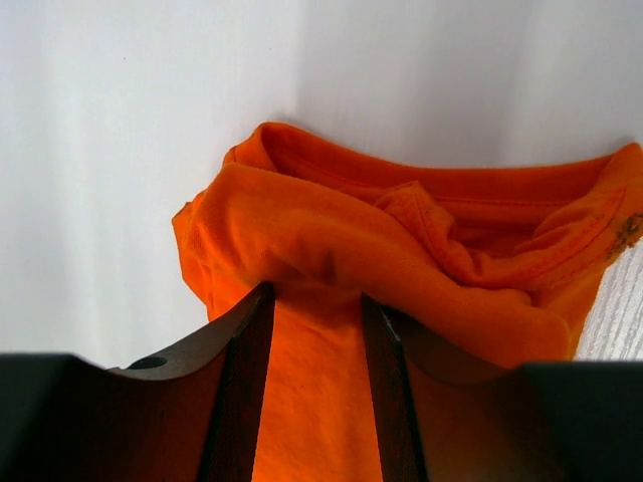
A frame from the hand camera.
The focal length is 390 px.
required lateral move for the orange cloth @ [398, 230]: Right
